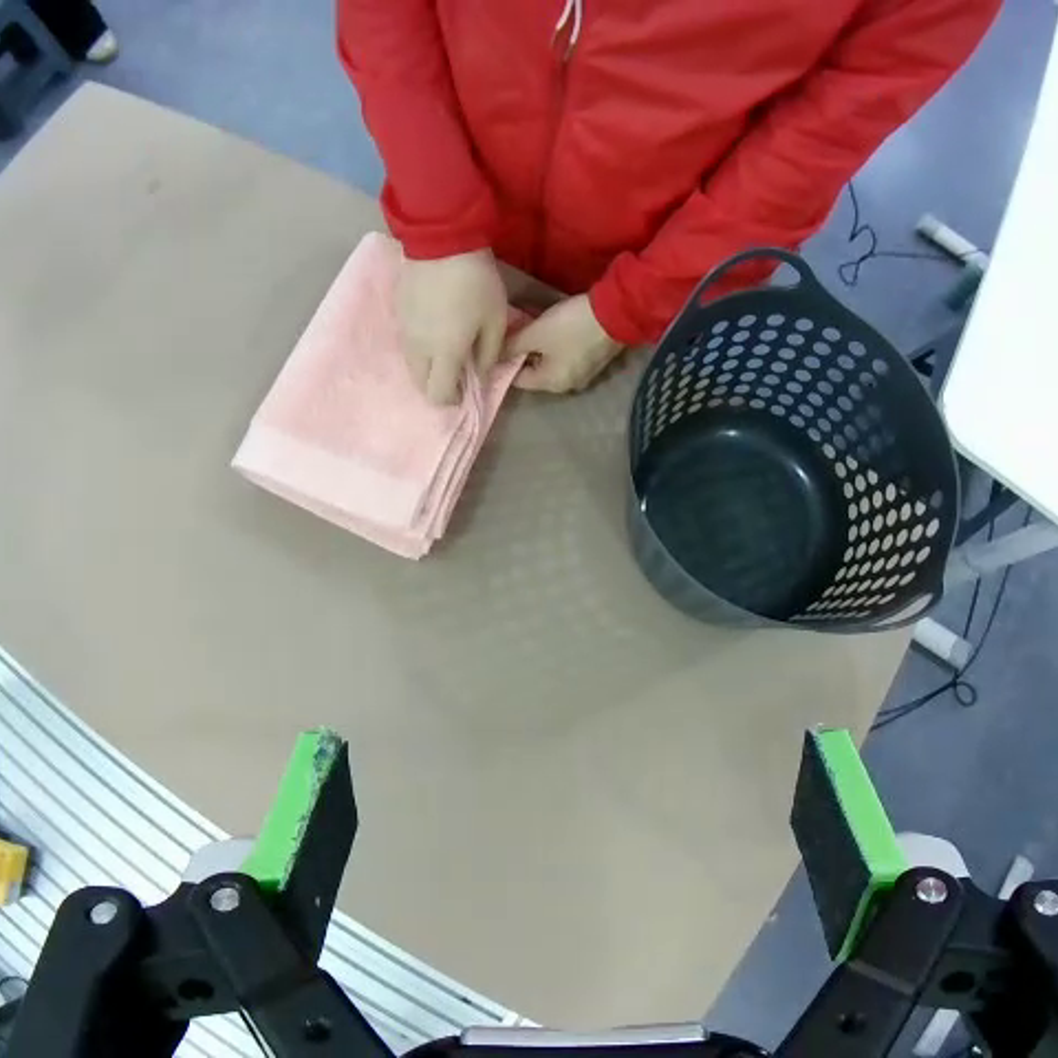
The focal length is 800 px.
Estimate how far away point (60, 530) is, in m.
0.69
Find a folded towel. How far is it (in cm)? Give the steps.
Pixel: (366, 408)
Edge pixels: (295, 347), (483, 441)
Size in pixels = √((483 - 295)² + (441 - 347)²) = 210 px
Physical size ≈ 18.6 cm
Distance from the camera = focal length × physical size / size in pixels = 800 × 18.6 / 210 = 70.9 cm
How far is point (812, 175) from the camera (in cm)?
52.6
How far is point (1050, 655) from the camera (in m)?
1.63
